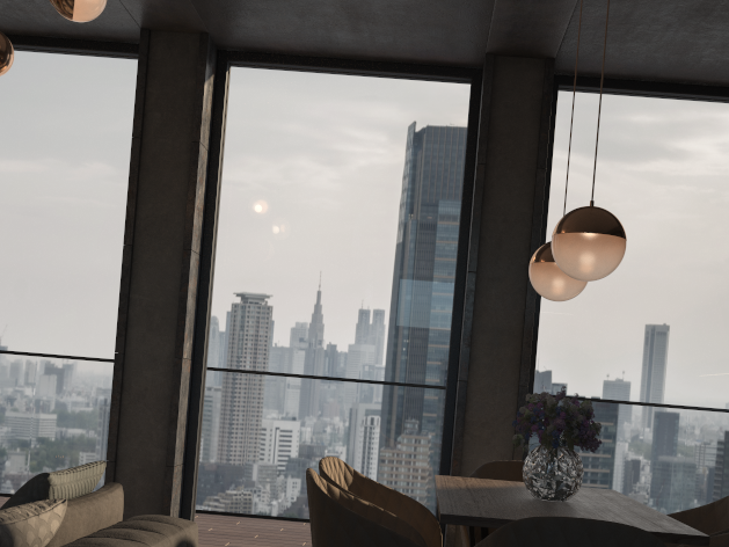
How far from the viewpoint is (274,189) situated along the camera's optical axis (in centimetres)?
607

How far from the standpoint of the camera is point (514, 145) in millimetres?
5747

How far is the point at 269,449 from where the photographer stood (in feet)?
19.3

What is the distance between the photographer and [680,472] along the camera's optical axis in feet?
18.8

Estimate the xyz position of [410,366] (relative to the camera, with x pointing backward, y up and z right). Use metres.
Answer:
(-5.90, -0.54, 0.27)

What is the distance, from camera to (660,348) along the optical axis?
230 inches

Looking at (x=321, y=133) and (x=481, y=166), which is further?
(x=321, y=133)

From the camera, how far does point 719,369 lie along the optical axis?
580 cm

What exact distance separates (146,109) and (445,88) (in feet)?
5.57

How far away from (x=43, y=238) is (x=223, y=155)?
1.16m

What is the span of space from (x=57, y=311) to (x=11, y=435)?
78 centimetres

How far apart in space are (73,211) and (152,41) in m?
1.08

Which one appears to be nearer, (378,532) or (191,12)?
(378,532)

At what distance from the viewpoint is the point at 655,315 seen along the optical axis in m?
5.86

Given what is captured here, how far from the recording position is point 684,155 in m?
5.96

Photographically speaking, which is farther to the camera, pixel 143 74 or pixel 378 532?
pixel 143 74

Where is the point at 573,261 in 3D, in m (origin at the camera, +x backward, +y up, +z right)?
(-3.23, 0.04, 0.66)

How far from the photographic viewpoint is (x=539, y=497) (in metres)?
3.52

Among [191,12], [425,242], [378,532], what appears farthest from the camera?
[425,242]

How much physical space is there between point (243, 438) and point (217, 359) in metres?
0.48

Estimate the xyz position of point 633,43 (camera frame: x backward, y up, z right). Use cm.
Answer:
(-544, 118, 139)

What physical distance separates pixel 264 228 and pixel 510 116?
1.54 m

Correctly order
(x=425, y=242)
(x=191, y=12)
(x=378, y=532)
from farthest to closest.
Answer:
(x=425, y=242) → (x=191, y=12) → (x=378, y=532)
